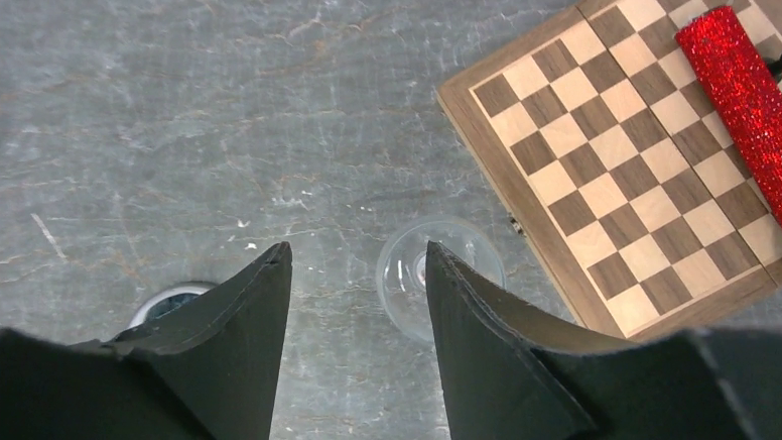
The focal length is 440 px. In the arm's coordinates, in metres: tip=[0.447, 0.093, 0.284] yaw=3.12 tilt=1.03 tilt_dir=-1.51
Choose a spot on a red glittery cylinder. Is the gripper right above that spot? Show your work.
Red glittery cylinder: pixel (744, 90)
Going straight down, the gripper lands at: (398, 259)
Gap right in the image ≈ 0.272 m
Gap up in the image ≈ 0.129 m
Image right, in the arm's axes = (cos(yaw), sin(yaw)) = (cos(3.12), sin(3.12)) = (-1.000, 0.022)
Image up, in the arm's axes = (-sin(yaw), cos(yaw)) = (-0.022, -1.000)
Move = gap right × image right + gap up × image up = 0.272 × (-1.000, 0.022) + 0.129 × (-0.022, -1.000) = (-0.275, -0.123) m
Target = tip + move = (0.447, 0.093) + (-0.275, -0.123) = (0.172, -0.030) m
Length of the move = √((-0.275)² + (-0.123)²) = 0.301 m
Lined up (within 0.02 m)? 0.301 ≥ 0.02, so no
